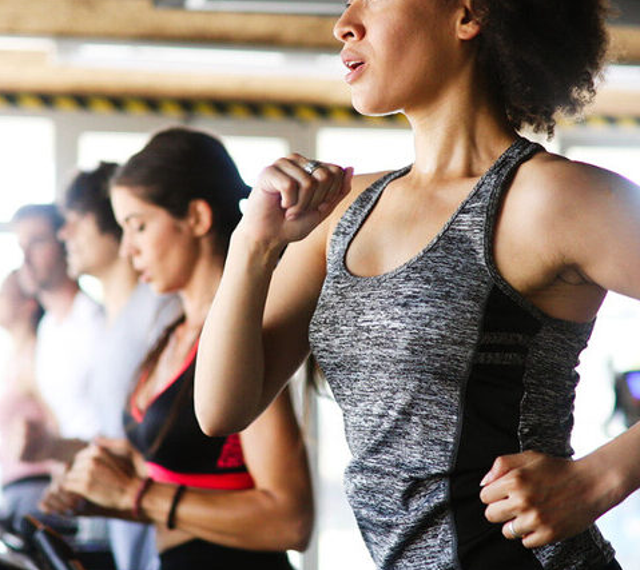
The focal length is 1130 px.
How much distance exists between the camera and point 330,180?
1190 millimetres

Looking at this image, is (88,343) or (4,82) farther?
(4,82)

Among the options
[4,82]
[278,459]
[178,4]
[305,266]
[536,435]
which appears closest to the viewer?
[536,435]

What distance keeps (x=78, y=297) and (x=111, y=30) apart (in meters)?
2.66

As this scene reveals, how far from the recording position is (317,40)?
6493mm

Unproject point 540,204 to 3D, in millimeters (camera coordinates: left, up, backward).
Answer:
(-218, 79, -1116)

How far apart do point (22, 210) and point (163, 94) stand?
126 inches

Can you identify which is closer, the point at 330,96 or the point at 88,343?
the point at 88,343

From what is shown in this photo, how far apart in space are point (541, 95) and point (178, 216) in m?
1.15

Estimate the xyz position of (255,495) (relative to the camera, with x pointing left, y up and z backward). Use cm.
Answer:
(11, -37, -201)

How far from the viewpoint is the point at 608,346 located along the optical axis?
8051 millimetres

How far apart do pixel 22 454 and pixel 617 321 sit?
6.07 meters

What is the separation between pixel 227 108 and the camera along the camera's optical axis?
7.45m

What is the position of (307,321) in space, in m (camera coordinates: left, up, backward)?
(0.01, -0.04, -1.36)

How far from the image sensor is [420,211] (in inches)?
48.1

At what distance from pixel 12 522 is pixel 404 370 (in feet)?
9.37

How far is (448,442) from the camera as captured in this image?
111cm

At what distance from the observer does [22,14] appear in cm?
604

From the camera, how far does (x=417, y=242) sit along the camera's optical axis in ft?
3.90

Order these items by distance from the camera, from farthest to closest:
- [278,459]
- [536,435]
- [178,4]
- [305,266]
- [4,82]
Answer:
[4,82] → [178,4] → [278,459] → [305,266] → [536,435]

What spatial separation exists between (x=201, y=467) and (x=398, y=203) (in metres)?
0.97

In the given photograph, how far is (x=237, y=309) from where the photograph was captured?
1.24 m

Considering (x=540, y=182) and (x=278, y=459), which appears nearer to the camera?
(x=540, y=182)
